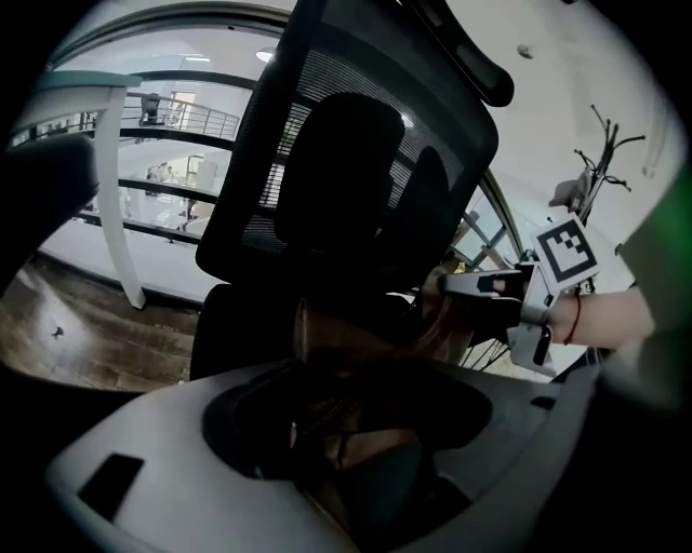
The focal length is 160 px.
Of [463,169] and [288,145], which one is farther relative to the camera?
[463,169]

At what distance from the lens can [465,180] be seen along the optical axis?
28.7 cm

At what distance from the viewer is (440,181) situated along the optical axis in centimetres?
25.9

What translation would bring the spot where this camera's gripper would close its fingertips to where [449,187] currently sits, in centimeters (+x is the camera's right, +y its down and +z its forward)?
(19.7, -23.3, 16.4)

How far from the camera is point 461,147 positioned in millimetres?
241

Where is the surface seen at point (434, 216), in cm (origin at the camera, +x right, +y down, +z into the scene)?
(17.2, -11.9, 29.2)

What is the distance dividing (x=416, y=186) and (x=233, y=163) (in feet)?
0.854

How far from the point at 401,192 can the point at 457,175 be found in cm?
17.0

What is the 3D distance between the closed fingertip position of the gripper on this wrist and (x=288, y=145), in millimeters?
209

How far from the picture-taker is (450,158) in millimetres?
243

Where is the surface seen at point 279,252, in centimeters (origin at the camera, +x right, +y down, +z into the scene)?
(-8.9, -3.2, 20.4)

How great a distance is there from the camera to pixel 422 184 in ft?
0.801

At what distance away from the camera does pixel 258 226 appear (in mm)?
177

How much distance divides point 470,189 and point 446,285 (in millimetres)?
286

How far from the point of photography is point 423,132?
197 millimetres

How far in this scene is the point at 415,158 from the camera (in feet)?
0.705

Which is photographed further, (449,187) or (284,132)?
(449,187)

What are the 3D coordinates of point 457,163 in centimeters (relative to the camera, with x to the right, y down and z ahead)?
(22.6, -23.1, 25.7)

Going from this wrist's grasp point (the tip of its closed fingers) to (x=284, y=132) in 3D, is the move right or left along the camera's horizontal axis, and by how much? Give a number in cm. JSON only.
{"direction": "left", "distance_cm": 7.3}

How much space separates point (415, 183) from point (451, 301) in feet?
0.640

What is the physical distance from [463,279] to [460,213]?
24.1 cm

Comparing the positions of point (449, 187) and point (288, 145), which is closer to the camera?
point (288, 145)

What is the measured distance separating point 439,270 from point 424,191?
0.144 meters

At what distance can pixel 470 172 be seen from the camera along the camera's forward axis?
28.1 centimetres
